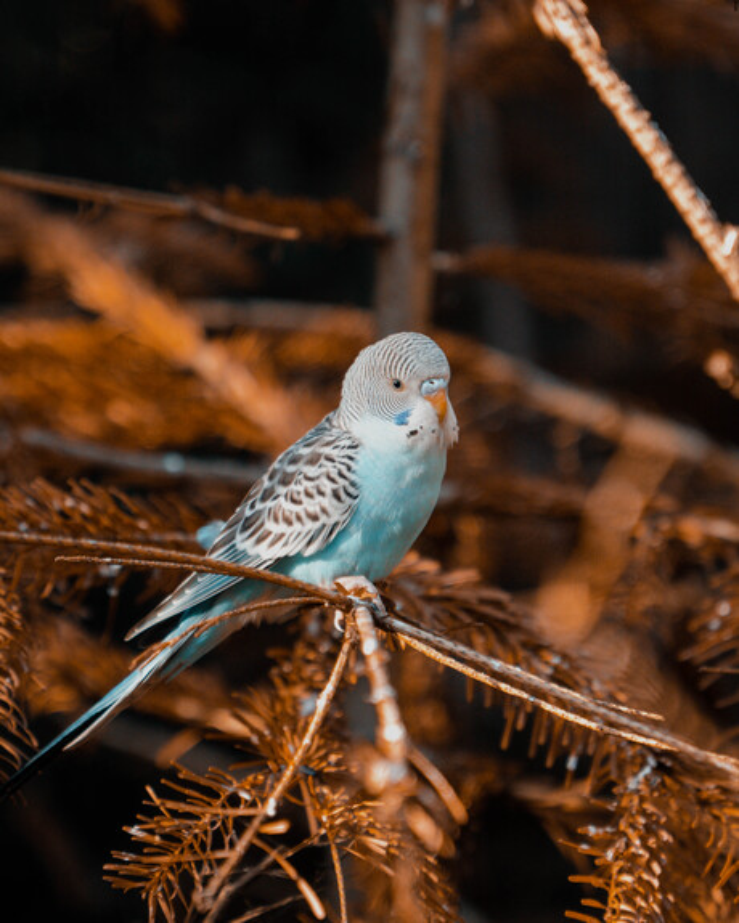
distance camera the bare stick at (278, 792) Around 43 cm
